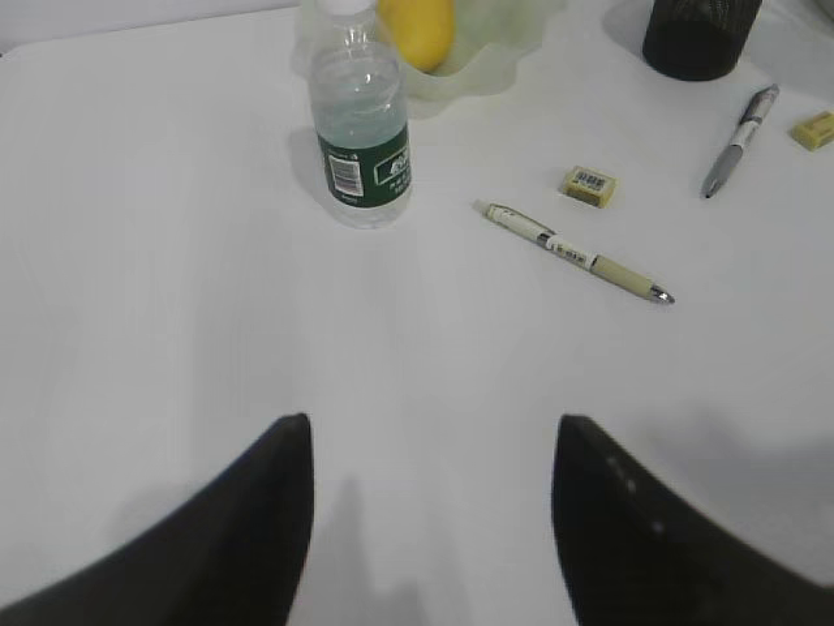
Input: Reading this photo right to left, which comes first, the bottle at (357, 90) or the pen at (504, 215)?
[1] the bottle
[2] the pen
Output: 2
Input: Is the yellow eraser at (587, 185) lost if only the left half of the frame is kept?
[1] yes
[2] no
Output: 1
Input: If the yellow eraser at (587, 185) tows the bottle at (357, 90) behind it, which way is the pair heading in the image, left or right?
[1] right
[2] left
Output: 1
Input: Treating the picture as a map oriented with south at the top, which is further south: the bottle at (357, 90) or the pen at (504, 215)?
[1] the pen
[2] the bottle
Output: 2
